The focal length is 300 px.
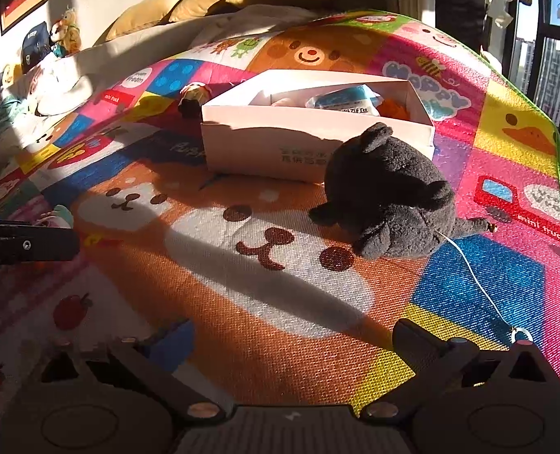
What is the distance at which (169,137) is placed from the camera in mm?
379

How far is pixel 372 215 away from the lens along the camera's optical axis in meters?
0.159

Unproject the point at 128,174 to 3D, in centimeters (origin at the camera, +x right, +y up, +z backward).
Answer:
(-16.6, 6.0, -30.2)

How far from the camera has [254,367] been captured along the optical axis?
136mm

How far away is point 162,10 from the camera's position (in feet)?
3.326

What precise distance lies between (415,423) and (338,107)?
0.863 ft

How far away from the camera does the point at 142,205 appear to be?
0.827 feet

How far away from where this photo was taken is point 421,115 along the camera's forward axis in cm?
25.6

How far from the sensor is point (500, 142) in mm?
334

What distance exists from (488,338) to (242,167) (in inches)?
9.28

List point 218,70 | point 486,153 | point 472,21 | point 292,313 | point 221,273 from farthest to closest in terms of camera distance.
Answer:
point 472,21, point 218,70, point 486,153, point 221,273, point 292,313

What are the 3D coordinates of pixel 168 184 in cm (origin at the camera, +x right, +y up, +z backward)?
(-10.7, 4.3, -27.9)

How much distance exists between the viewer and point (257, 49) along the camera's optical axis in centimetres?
48.8

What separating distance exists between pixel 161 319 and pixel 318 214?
11.4cm

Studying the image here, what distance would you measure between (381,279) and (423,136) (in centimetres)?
11.8

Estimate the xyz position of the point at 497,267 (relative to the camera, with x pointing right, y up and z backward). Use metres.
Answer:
(0.156, -0.026, -0.177)

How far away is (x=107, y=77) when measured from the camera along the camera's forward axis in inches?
46.36

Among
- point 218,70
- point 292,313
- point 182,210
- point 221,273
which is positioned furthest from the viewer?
point 218,70

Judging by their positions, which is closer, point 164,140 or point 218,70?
point 164,140

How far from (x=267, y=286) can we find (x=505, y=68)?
12.957ft

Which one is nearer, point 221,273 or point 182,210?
point 221,273

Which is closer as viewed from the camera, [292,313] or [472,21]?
[292,313]

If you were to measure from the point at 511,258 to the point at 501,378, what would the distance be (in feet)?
0.578
